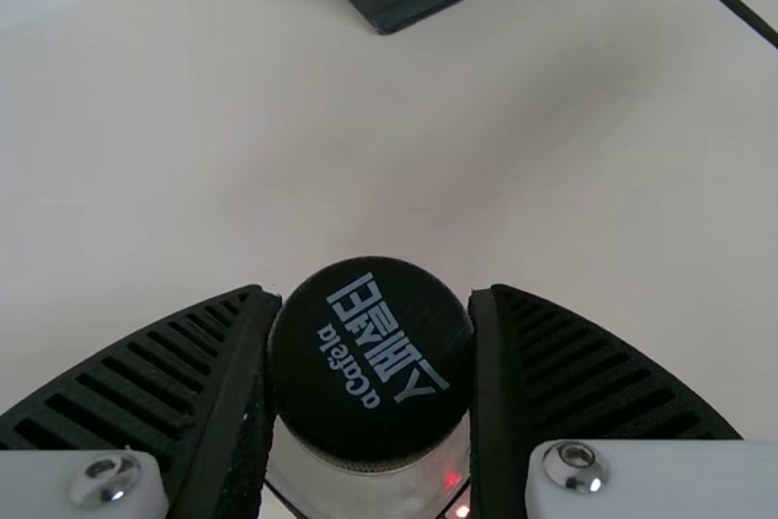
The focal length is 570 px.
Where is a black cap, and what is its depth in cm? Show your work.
Pixel: (373, 345)
Edge pixels: (371, 258), (371, 467)
Size in the image = 467 - 258 = 209 px
Physical size ~ 4.0 cm
Depth = focal length * physical size / size in the image = 570 * 4.0 / 209 = 10.9 cm
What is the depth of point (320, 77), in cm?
38.7
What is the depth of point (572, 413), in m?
0.087
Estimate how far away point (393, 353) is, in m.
0.105
